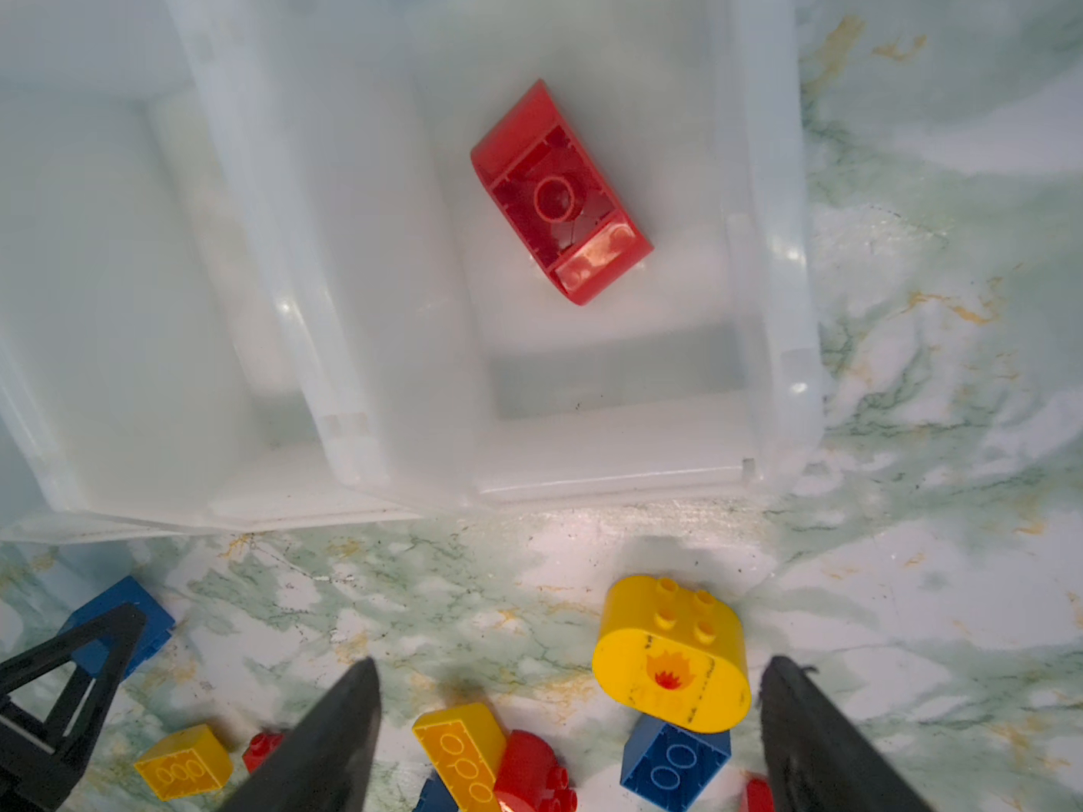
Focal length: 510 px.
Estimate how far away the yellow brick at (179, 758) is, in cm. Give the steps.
Physical span ≈ 4.0 cm
Edges: (166, 738), (202, 792)
Span in the image = √((202 - 166)² + (792 - 738)²) = 65 px
Depth = focal length · physical span / span in the image = 510 · 4.0 / 65 = 31.4 cm
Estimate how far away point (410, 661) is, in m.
0.281
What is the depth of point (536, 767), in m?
0.265
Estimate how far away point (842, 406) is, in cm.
18.8
